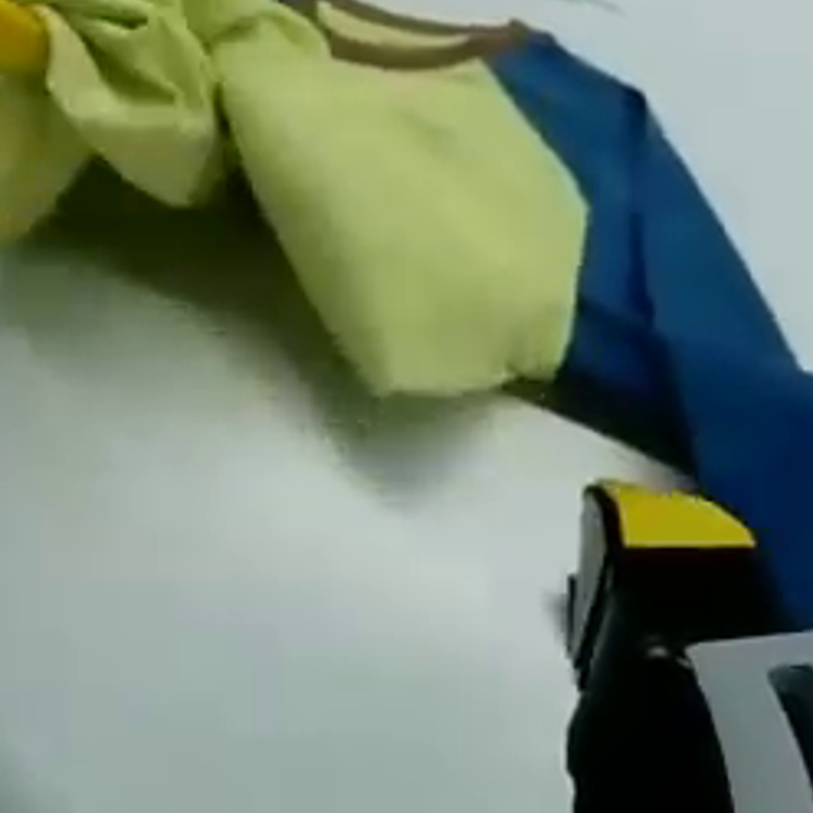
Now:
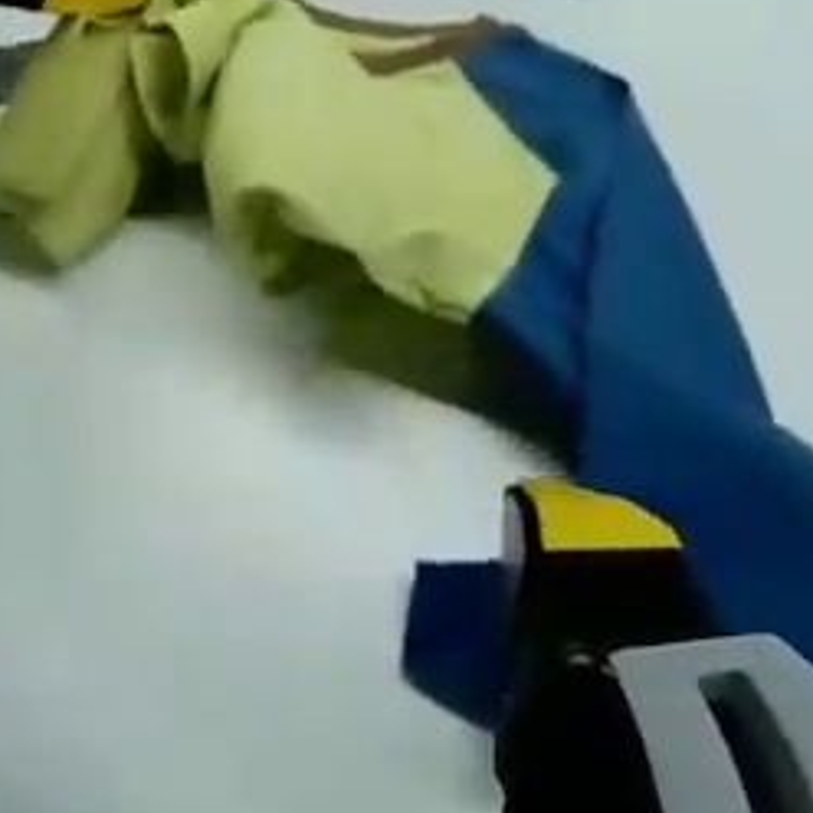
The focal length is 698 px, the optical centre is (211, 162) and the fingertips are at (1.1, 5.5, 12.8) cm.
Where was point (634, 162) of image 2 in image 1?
[656, 170]
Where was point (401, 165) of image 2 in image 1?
[428, 167]
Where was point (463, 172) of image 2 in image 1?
[493, 162]
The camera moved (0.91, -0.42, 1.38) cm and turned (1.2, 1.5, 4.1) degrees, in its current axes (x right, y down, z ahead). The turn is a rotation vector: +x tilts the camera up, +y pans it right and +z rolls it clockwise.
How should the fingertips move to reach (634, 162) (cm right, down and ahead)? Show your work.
Match in image 1: (656, 170)
Lens distortion: too large to triangulate
Estimated depth ≈ 22.3 cm
Right of the camera ≈ 15.5 cm
Down from the camera ≈ 0.0 cm
Offset = (right, down, depth) - fingertips = (15.5, 0.0, 22.3) - (1.1, 5.5, 12.8) = (14.4, -5.5, 9.5) cm
Would closing now pinch that exact spot? no
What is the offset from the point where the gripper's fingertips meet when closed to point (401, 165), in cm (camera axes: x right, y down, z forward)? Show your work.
Match in image 1: (428, 167)
Lens distortion: small
Without the rotation = (428, 167) rotated by (-1.2, -1.5, -4.1) degrees = (408, 167)
Parallax in x = 408 - 401 = 7 px, too small to triangulate
Estimated depth ≈ 21.6 cm
Right of the camera = (x - centre x) × depth / focal length = (401 - 211) × 21.6 / 698 = 5.9 cm
Down from the camera = (y - centre y) × depth / focal length = (165 - 162) × 21.6 / 698 = 0.1 cm
Offset = (right, down, depth) - fingertips = (5.9, 0.1, 21.6) - (1.1, 5.5, 12.8) = (4.8, -5.4, 8.8) cm
Would closing now pinch that exact spot? no
